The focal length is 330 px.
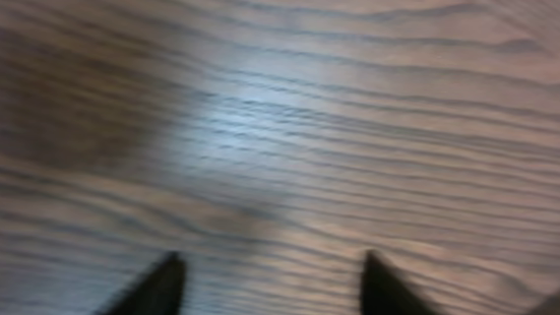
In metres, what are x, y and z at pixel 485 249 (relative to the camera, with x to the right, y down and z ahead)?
(0.112, 0.050, 0.184)

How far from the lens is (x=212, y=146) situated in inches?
5.12

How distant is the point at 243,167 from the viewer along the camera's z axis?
0.443 feet

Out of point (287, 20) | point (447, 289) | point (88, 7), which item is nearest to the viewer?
point (88, 7)

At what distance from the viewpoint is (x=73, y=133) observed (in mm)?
114

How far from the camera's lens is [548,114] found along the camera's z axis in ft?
0.61

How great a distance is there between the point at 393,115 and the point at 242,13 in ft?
0.27

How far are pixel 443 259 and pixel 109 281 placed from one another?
0.16 m

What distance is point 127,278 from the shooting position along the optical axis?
12.6cm

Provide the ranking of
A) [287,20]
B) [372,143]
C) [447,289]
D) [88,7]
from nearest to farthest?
1. [88,7]
2. [287,20]
3. [372,143]
4. [447,289]

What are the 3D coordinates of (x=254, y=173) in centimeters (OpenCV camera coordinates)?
(-1.1, 0.7, 13.7)

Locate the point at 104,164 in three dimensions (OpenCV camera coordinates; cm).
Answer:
(-6.5, 0.2, 11.8)

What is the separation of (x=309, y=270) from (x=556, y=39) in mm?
179

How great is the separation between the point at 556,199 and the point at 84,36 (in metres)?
0.25

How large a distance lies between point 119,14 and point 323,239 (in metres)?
0.12

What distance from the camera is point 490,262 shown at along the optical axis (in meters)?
0.19

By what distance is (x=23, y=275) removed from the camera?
0.12m

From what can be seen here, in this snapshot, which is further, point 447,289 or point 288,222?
point 447,289

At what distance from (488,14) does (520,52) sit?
0.096ft

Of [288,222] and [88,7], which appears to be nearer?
[88,7]

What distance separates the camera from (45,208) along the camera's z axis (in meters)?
0.11

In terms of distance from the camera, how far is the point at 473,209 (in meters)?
0.18
